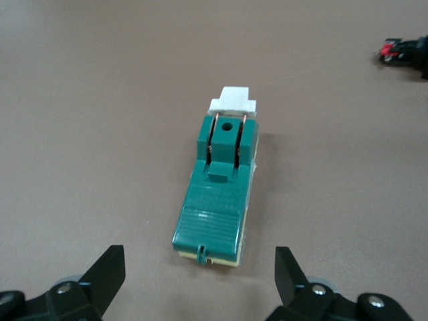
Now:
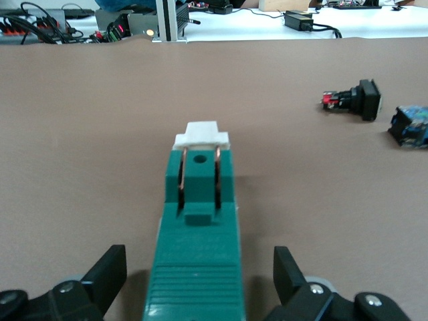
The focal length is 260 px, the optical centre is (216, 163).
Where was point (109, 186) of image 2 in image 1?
[159, 131]
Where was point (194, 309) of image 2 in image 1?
[204, 240]
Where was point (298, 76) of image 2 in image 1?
[368, 9]
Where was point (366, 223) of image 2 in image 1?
[369, 193]
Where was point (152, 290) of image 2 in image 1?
[180, 223]
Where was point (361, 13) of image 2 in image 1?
out of view
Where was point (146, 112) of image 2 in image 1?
[195, 55]
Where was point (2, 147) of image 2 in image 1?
[81, 87]
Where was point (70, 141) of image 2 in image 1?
[131, 84]
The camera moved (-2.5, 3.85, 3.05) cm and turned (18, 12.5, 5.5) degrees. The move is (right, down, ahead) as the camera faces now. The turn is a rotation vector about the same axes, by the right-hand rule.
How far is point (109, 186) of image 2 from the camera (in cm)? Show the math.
In image 1: (159, 131)
Lens distortion: small
Without the rotation = (159, 131) rotated by (-18, -12.5, -5.5) degrees = (95, 224)
Shift in y = 224 - 186 = 38 px
Pixels from centre = 224 - 163 = 61 px
Depth = (focal length * move down - pixels from centre * move ahead) / shift = (260 * 3.85 - 61 * 3.05) / 38 = (1001 - 186.05) / 38 = 814.95 / 38 = 21.4 cm
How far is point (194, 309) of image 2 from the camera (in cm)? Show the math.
In image 1: (204, 240)
Lens distortion: small
Without the rotation = (204, 240) rotated by (-18, -12.5, -5.5) degrees = (152, 351)
Shift in x = 152 - 194 = -42 px
Pixels from centre = 152 - 216 = -64 px
Depth = (focal length * move right - pixels from centre * move ahead) / shift = (260 * (-2.5) - (-64) * 3.05) / (-42) = (-650 - (-195.2)) / (-42) = -454.8 / (-42) = 10.8 cm
